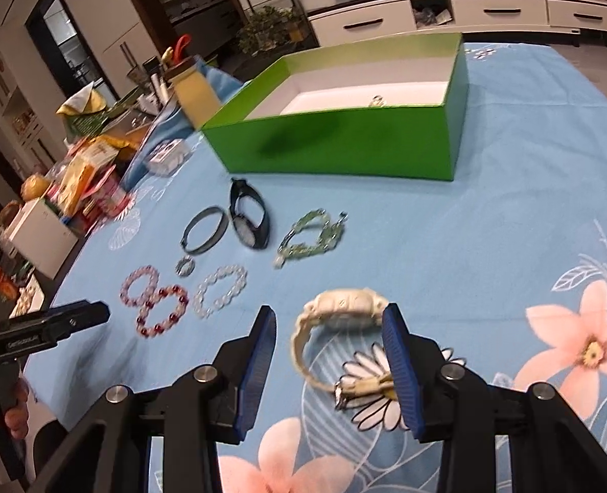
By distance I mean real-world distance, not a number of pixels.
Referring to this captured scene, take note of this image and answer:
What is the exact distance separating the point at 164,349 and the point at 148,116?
48.9 centimetres

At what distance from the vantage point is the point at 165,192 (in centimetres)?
43.8

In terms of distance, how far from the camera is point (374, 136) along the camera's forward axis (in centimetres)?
24.1

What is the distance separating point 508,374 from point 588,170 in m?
0.20

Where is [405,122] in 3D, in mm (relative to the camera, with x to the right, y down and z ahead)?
(76, -94, 215)

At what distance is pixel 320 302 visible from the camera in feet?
0.57

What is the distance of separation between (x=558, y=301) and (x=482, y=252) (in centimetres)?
6.5

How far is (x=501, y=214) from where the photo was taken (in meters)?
0.20

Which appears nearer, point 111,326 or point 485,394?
point 485,394

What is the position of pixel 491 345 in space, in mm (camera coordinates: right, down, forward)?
(107, 59, 152)

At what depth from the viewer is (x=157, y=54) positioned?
218.4cm

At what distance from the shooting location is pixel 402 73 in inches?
14.38

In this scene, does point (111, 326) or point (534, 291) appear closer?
point (534, 291)

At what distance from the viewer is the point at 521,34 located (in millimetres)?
1198

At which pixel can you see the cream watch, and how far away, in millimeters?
(336, 335), 198 millimeters

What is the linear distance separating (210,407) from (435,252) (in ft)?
0.60

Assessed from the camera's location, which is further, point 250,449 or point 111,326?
point 111,326

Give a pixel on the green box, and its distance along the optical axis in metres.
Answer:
(350, 146), 0.263 metres

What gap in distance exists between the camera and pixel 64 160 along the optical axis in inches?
22.08
